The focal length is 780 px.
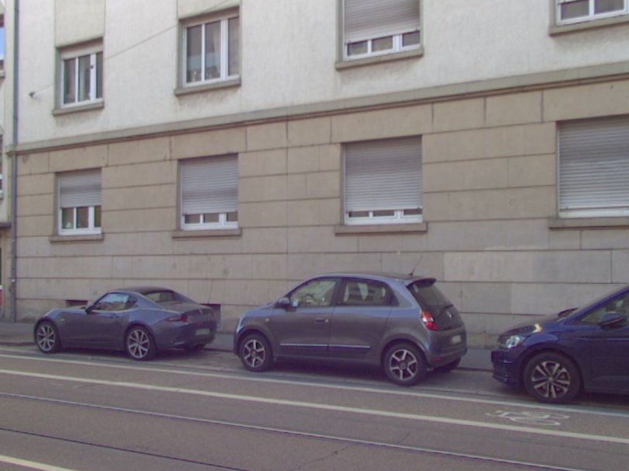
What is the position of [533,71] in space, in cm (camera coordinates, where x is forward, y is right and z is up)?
(1400, 376, 278)

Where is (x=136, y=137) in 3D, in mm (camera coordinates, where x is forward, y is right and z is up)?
(18203, -4248, 2289)

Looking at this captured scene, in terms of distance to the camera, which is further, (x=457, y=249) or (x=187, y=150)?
(x=187, y=150)

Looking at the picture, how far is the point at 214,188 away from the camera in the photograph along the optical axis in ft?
56.9

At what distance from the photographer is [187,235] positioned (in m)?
17.4

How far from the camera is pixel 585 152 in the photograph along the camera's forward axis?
1373 cm

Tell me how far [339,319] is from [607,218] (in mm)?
4997

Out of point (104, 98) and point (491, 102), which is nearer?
point (491, 102)

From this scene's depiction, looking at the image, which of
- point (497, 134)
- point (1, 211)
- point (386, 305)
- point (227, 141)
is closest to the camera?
point (386, 305)

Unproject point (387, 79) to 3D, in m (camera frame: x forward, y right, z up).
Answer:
(15.29, 1.37, 2.92)

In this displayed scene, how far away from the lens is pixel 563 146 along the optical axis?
13.9 metres

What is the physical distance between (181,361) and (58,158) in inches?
337

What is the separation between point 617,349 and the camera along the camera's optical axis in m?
9.36

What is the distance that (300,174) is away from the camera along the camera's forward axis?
16126mm

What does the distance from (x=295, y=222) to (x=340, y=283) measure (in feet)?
12.0

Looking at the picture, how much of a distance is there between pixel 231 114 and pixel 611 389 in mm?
10252

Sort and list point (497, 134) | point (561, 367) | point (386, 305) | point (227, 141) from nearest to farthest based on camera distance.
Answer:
1. point (561, 367)
2. point (386, 305)
3. point (497, 134)
4. point (227, 141)

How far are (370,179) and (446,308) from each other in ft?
16.2

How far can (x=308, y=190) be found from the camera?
1600cm

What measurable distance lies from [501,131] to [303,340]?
17.8 feet

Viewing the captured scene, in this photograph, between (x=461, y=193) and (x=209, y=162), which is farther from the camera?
(x=209, y=162)

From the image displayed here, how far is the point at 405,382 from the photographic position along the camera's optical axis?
10.8 m

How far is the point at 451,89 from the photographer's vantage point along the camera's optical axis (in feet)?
47.8
